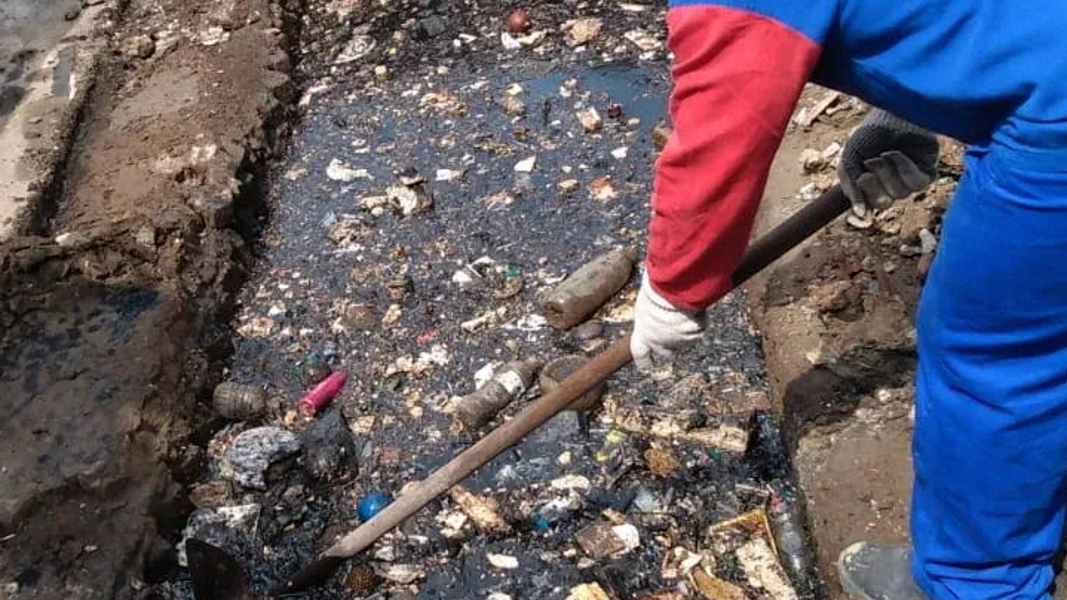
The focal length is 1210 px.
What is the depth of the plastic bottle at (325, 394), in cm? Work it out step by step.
Edges: (299, 412), (347, 374)
Real size ~ 16.0 cm
Size in pixels = sqrt((347 - 299)**2 + (412 - 374)**2) = 61 px
Distance from the camera = focal length * real size / size in pixels = 1210 * 16.0 / 61 = 317.4 cm
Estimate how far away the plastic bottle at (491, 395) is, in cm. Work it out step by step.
Edges: (461, 426), (536, 359)
Real size ~ 25.4 cm
Size in pixels = sqrt((536 - 461)**2 + (426 - 359)**2) = 101 px
Distance from the camera = focal length * real size / size in pixels = 1210 * 25.4 / 101 = 304.3 cm
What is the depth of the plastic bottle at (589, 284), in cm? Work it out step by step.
Edges: (545, 318), (637, 254)
Real size ~ 29.8 cm
Size in pixels = sqrt((637 - 545)**2 + (318 - 254)**2) = 112 px
Distance from the camera = focal length * real size / size in pixels = 1210 * 29.8 / 112 = 321.9 cm
